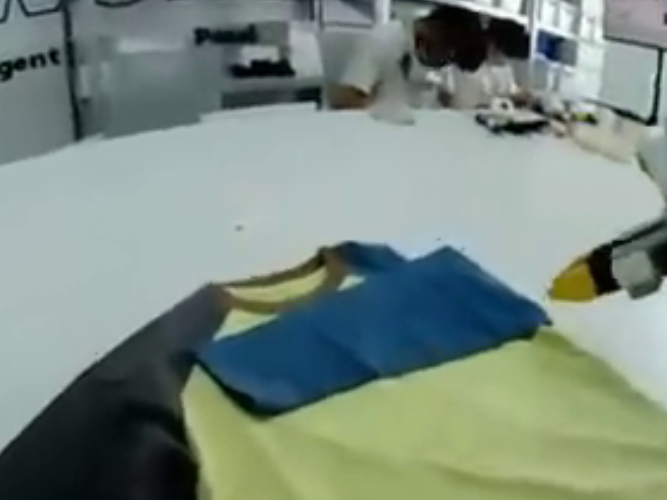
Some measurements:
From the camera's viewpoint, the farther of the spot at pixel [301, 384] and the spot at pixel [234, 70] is the spot at pixel [234, 70].
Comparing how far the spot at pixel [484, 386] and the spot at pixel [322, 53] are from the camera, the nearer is the spot at pixel [484, 386].
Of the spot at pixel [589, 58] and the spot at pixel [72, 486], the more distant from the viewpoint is the spot at pixel [589, 58].
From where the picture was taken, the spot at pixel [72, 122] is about 2.33 metres away.
